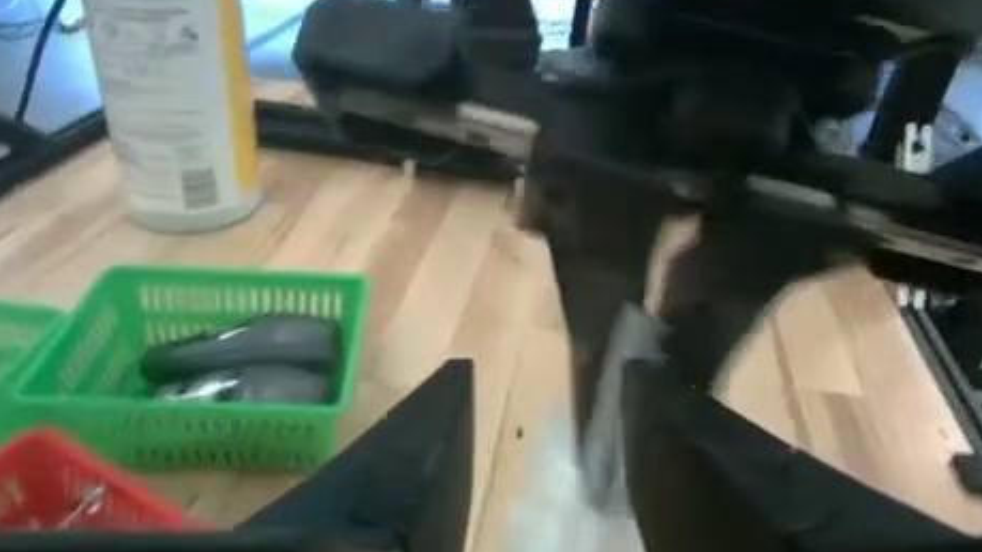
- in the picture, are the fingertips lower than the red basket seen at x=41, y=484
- no
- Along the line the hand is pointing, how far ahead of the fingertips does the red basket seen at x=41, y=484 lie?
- 149mm
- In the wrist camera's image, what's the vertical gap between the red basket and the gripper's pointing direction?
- 136mm down
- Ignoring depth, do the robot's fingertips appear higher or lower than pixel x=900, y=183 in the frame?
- lower
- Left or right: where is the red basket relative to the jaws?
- left
